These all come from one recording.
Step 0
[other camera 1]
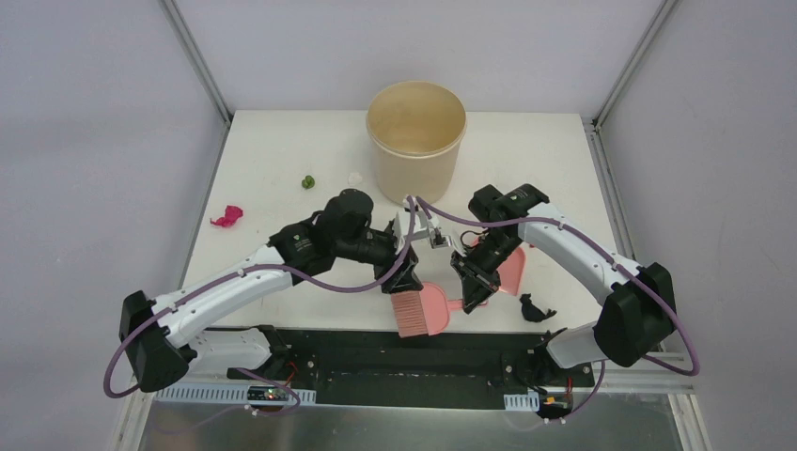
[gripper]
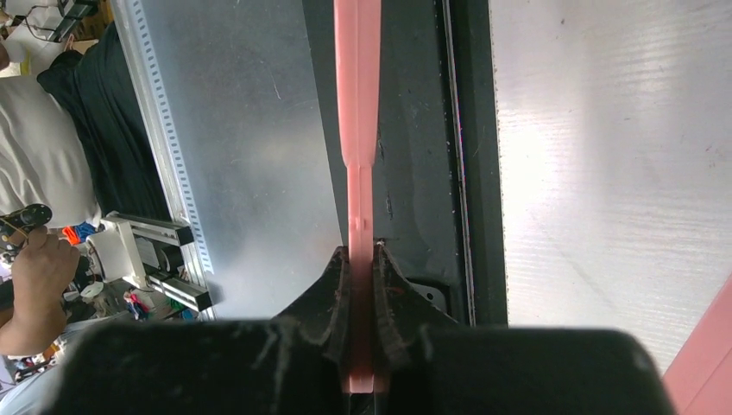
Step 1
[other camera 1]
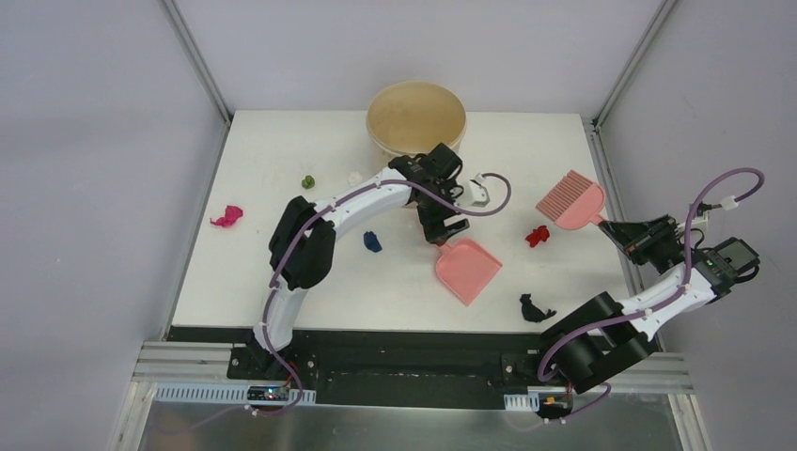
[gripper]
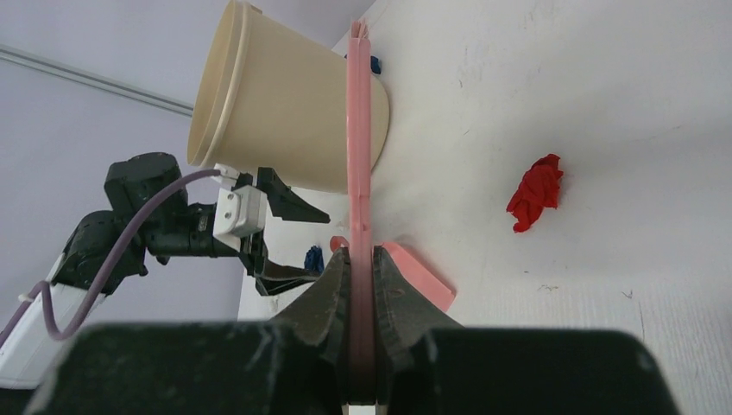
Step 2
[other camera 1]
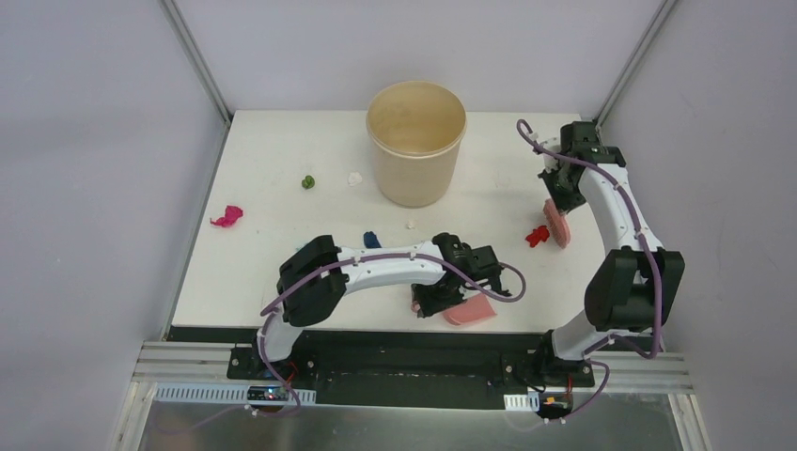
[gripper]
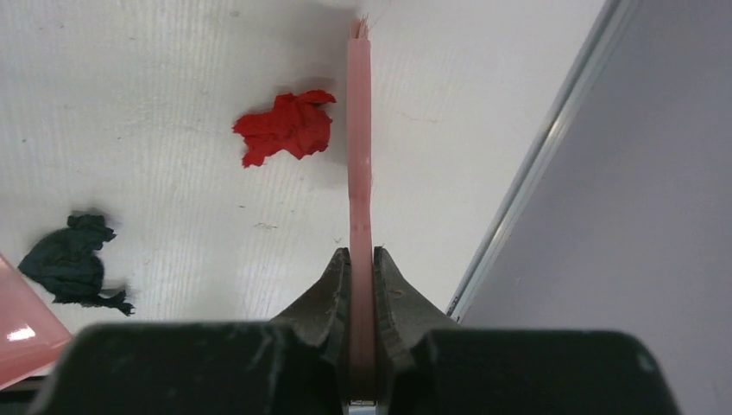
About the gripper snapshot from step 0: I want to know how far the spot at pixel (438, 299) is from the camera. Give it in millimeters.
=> ~320 millimeters
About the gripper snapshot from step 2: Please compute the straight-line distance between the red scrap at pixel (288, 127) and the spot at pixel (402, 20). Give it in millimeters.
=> ~100 millimeters
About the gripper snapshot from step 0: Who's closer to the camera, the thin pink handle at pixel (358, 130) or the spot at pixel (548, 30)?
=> the thin pink handle at pixel (358, 130)
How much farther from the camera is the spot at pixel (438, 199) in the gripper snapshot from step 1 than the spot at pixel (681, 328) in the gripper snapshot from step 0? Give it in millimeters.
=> 236 millimeters
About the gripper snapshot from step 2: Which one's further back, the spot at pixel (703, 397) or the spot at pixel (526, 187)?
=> the spot at pixel (526, 187)
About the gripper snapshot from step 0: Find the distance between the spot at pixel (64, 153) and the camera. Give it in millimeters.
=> ~791 millimeters
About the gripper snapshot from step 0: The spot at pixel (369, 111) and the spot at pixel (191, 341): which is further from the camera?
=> the spot at pixel (369, 111)
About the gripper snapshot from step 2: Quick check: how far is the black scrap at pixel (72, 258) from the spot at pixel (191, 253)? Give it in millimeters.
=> ~74 millimeters
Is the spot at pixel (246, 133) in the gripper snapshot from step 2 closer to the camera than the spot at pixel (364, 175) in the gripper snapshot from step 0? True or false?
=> false
